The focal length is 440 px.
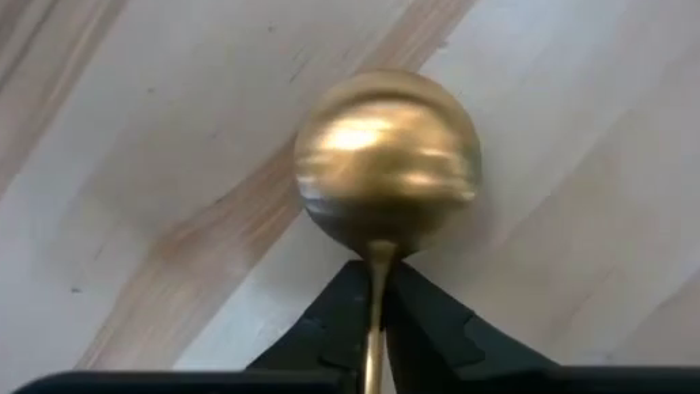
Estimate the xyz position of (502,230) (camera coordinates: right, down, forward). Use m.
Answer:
(0.036, 0.008, 0.105)

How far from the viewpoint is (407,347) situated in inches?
3.09

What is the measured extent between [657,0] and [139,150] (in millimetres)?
116

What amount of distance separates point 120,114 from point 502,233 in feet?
0.29

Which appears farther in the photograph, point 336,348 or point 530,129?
point 530,129

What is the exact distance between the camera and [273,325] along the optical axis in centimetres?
10.6

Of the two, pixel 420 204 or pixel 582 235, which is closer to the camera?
pixel 420 204

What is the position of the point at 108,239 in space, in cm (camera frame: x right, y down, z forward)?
(-5.6, 1.0, 9.9)

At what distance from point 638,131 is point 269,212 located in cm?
8.6

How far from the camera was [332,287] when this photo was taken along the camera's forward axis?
87mm

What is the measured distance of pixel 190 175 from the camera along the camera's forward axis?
0.318ft

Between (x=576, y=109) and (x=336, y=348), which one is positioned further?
(x=576, y=109)

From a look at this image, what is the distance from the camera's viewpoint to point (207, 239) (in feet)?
0.33

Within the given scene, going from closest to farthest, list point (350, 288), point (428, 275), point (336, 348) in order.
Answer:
point (336, 348)
point (350, 288)
point (428, 275)

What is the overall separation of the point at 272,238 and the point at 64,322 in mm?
55

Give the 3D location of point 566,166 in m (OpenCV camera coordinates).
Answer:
(0.049, -0.007, 0.102)

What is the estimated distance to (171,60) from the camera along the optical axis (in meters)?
0.09

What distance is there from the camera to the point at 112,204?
3.83 inches

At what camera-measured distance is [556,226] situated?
105mm

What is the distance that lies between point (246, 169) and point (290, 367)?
52 mm

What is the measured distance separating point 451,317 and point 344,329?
1.9 centimetres

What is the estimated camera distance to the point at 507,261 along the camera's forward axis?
106 mm

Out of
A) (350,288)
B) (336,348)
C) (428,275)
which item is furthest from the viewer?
(428,275)
